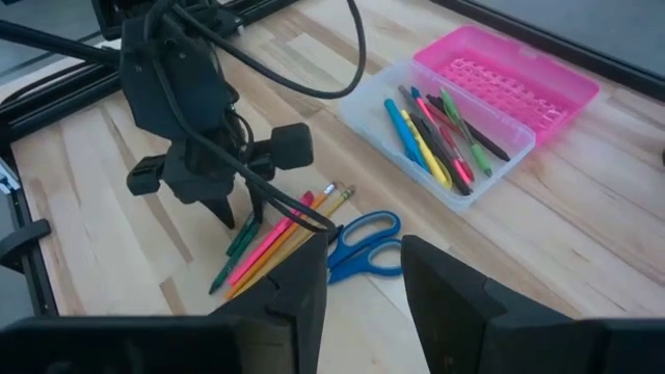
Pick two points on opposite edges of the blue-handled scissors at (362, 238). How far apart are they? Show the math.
Physical size ≈ 6.2 cm
Edge pixels: (360, 217), (367, 272)
Size in the image = √((367 - 360)² + (272 - 217)²) = 55 px
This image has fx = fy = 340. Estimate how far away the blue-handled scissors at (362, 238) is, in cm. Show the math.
Distance from the camera = focal length · physical size / size in the image = 340 · 6.2 / 55 = 38.3 cm
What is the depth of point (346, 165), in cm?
42.9
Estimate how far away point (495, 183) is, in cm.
35.8
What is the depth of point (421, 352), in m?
0.301
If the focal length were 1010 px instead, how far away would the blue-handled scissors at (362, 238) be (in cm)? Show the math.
Distance from the camera = focal length · physical size / size in the image = 1010 · 6.2 / 55 = 113.9 cm
